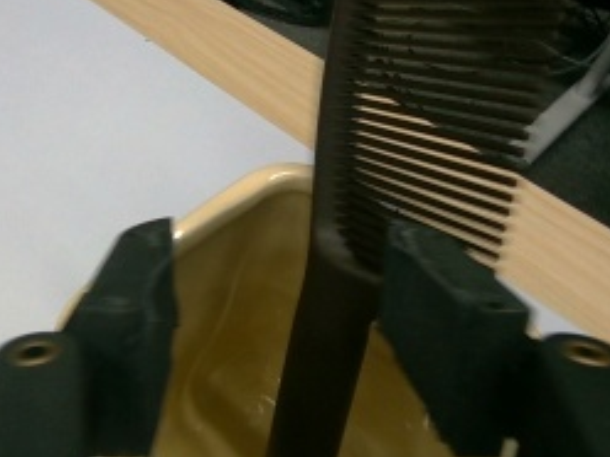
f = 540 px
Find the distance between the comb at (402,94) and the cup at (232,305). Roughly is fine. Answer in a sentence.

In the real scene, the comb at (402,94) and the cup at (232,305) are separated by 9cm, point to point.

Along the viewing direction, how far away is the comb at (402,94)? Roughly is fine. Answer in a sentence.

The range from the camera to the comb at (402,94) is 10cm.

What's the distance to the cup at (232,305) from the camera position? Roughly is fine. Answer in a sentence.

The cup at (232,305) appears at a camera distance of 17cm.

